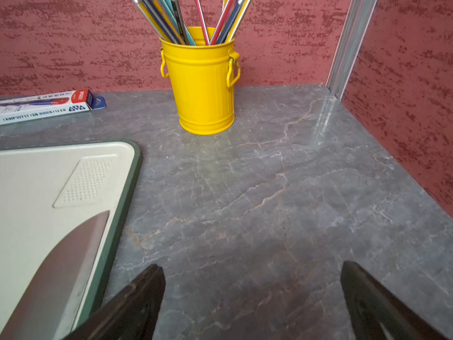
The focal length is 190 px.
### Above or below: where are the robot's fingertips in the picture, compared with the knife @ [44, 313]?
above

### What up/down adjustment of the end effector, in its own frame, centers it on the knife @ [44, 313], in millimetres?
down: 62

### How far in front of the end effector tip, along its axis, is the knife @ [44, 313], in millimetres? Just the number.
16

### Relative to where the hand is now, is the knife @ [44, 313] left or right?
left

